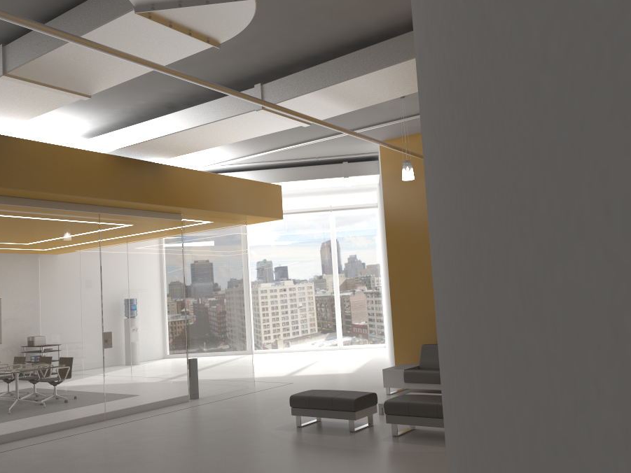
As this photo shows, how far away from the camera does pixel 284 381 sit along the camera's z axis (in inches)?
495

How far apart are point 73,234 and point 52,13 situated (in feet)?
13.3

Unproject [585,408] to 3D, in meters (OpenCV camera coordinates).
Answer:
(0.45, 0.29, 1.04)

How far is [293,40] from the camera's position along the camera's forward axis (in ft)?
22.6

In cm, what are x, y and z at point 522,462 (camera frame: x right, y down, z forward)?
(51, 55, 153)

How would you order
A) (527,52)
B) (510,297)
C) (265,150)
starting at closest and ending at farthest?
1. (527,52)
2. (510,297)
3. (265,150)

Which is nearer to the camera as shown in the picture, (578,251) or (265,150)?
(578,251)

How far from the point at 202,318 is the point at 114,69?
226 inches

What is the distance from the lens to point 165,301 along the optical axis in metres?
10.5

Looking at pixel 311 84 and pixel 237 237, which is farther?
pixel 237 237

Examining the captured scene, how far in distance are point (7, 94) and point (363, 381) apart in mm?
8010

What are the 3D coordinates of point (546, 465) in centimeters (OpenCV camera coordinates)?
(48, 48, 131)

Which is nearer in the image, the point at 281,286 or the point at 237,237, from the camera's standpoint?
the point at 237,237

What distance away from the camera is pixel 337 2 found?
6.08 meters

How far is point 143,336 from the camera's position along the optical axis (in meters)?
10.0

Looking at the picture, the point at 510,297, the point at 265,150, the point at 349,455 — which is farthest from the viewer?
the point at 265,150

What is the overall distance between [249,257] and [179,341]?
30.7ft

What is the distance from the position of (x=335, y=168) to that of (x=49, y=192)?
6126mm

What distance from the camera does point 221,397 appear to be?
36.0 feet

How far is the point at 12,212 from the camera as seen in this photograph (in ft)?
27.7

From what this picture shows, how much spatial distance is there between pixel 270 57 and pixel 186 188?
3795mm

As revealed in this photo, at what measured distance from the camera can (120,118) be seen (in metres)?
9.25

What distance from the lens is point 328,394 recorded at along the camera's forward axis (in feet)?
26.0
